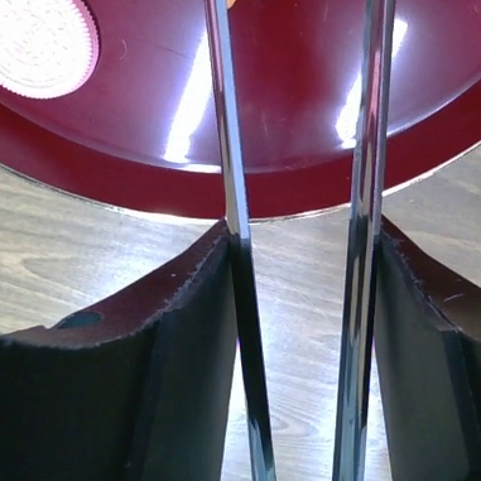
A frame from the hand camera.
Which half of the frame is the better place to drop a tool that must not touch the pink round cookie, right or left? Right.
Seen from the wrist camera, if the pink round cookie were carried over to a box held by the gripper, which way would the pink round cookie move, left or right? Right.
